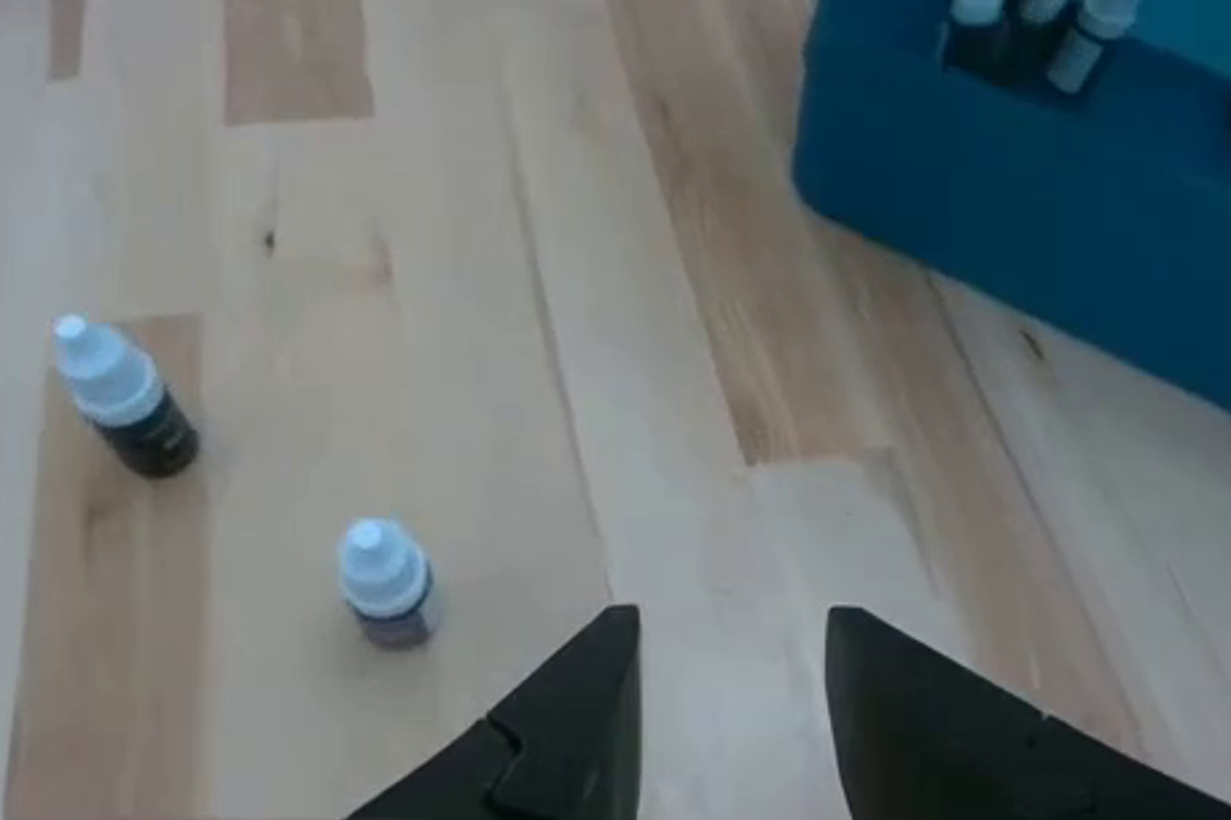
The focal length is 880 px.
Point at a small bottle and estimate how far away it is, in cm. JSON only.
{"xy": [383, 560], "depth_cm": 17.0}
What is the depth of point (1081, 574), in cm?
23.4
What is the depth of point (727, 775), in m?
0.200
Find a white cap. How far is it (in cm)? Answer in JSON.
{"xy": [106, 366], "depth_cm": 18.4}
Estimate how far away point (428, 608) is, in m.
0.198
